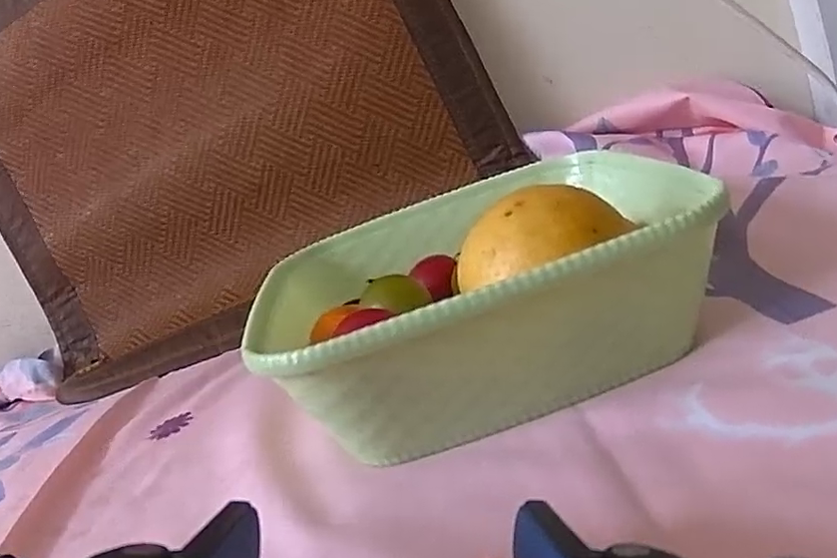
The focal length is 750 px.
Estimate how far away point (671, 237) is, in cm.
21.0
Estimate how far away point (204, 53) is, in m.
0.49
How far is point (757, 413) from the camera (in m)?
0.20
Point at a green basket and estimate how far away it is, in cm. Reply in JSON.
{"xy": [447, 373], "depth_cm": 22.8}
